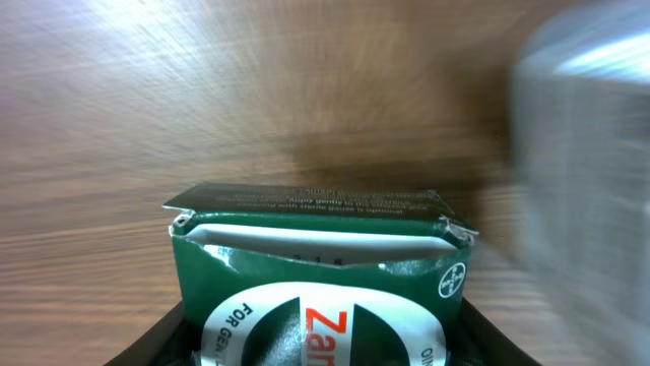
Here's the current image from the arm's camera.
**Question:** Is it the surface at (304,332) or the surface at (28,123) that's closer to the camera?
**Answer:** The surface at (304,332)

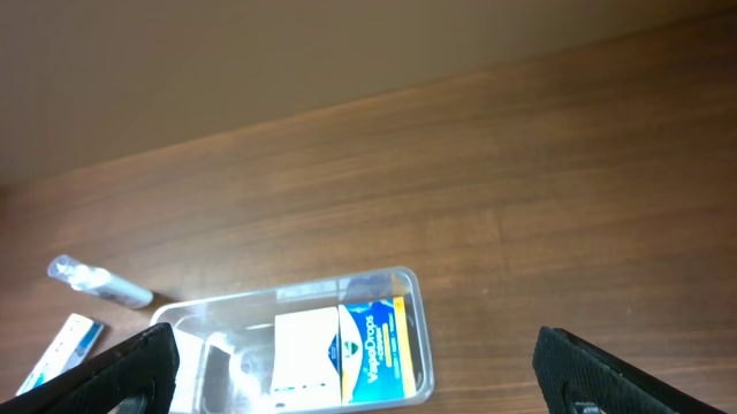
**Question:** Is it the surface at (233,171) or the surface at (577,385) that's closer to the camera?
**Answer:** The surface at (577,385)

